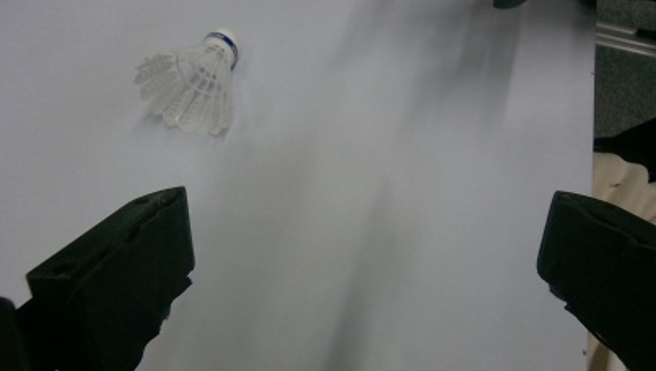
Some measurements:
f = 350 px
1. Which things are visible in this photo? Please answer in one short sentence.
A white shuttlecock with a blue band lies on a pale surface, with two black gripper fingers in the foreground and a dark floor and some cream-coloured material at the right edge.
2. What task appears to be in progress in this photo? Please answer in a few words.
Possibly picking up a shuttlecock.
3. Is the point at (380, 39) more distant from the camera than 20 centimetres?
Yes
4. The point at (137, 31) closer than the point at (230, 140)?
No
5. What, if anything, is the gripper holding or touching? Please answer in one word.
Nothing
